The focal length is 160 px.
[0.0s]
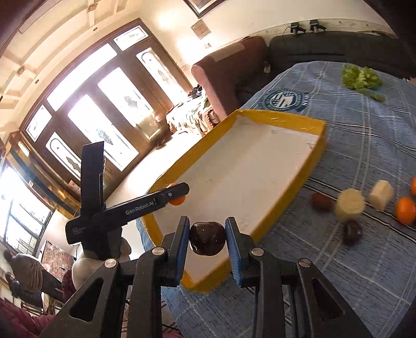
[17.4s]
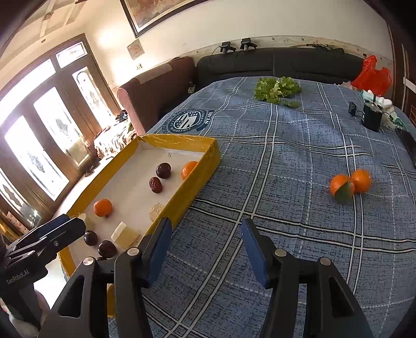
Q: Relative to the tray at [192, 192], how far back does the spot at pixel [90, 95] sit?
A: 196.3 cm
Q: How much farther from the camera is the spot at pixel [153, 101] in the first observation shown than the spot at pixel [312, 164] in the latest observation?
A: 258.4 cm
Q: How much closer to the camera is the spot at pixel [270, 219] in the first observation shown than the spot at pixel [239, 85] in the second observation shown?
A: 36.2 cm
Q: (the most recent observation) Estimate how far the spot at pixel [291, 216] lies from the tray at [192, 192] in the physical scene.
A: 13.5 cm
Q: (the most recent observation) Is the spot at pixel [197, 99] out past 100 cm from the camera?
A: no
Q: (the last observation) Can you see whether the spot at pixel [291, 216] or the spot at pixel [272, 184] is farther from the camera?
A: the spot at pixel [272, 184]
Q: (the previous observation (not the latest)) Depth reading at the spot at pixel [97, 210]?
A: 14.1 cm
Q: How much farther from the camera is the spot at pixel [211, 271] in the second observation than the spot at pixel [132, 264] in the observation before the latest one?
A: 8.9 cm
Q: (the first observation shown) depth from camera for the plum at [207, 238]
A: 11.0 cm
